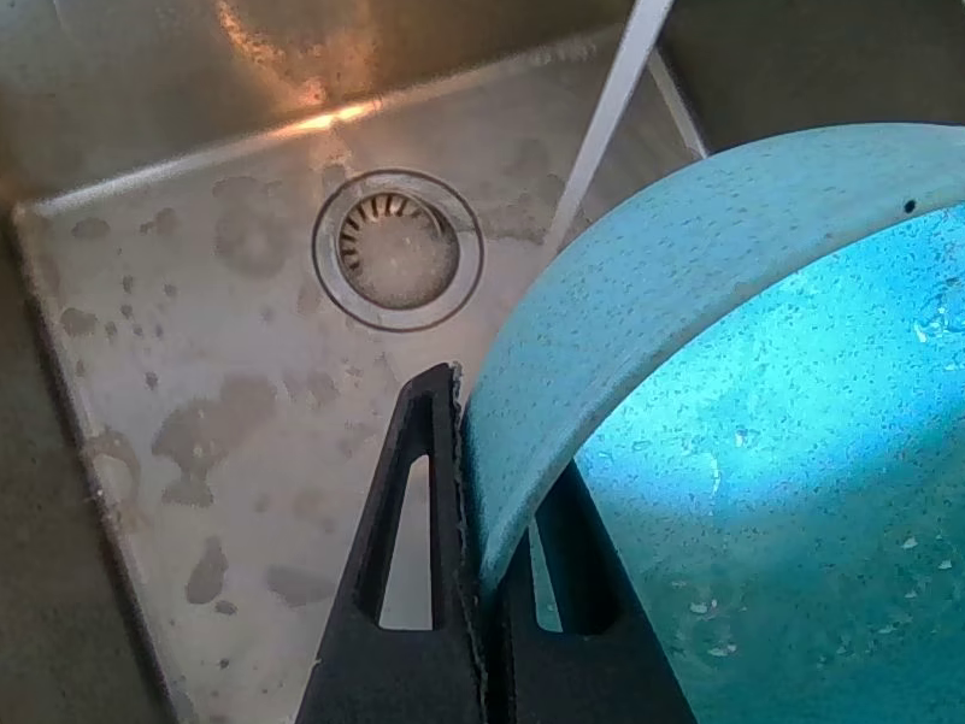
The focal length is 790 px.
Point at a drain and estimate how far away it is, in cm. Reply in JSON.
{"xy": [396, 230], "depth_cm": 54.0}
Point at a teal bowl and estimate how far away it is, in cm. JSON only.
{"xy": [824, 357], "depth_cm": 13.7}
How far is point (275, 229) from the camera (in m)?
0.529
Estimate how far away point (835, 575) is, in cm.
14.8
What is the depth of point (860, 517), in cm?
14.6
